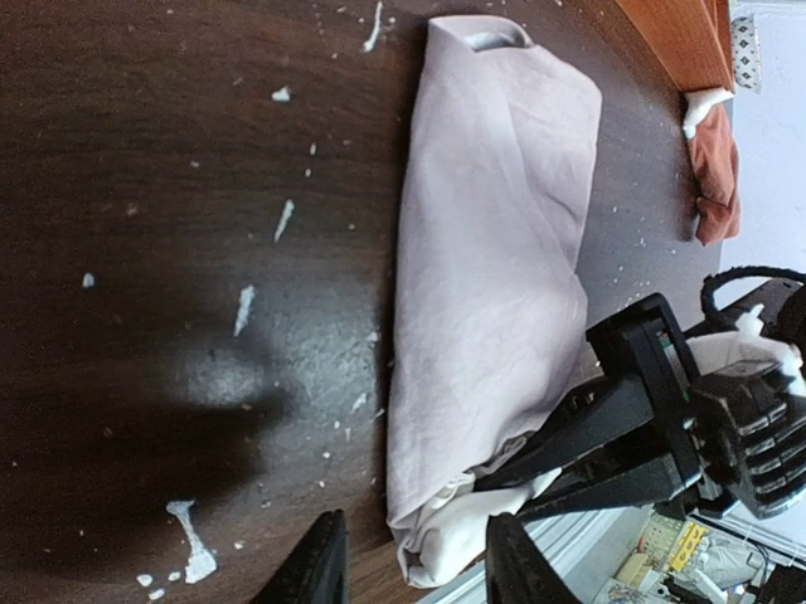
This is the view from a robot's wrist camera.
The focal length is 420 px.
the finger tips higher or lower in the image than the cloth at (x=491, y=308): lower
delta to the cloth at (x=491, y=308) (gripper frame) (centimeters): right 2, up 3, forward 6
